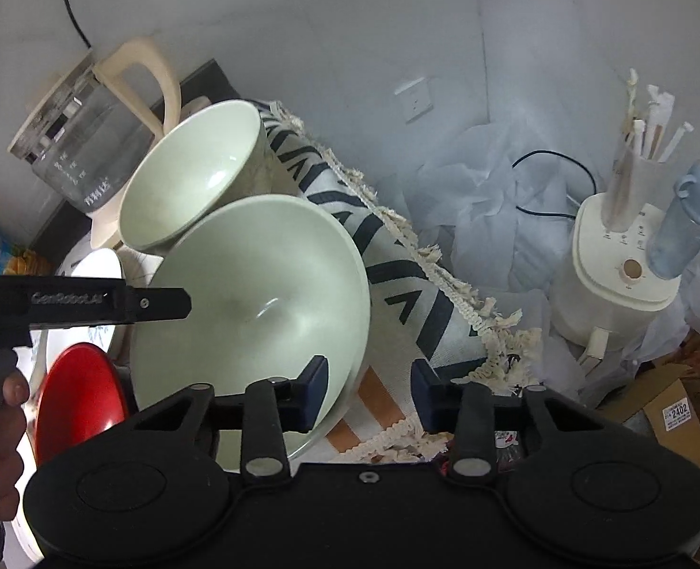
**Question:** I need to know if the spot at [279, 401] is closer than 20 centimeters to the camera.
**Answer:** Yes.

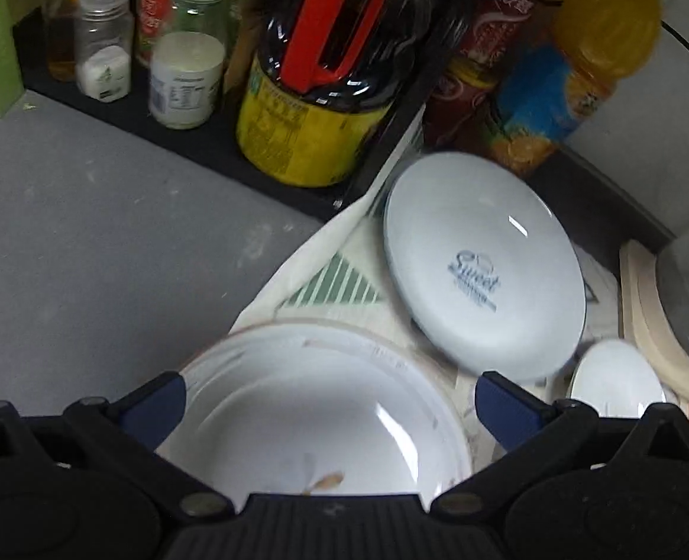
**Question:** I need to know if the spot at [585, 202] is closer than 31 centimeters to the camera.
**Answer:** No.

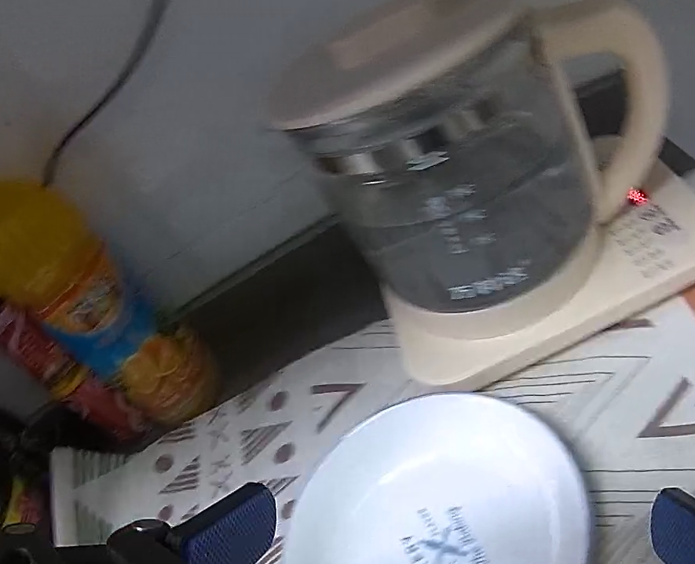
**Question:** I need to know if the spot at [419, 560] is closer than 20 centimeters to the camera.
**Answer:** No.

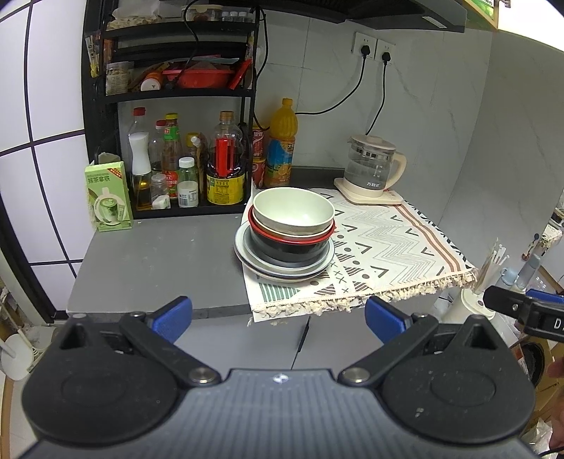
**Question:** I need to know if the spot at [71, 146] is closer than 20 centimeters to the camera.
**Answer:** No.

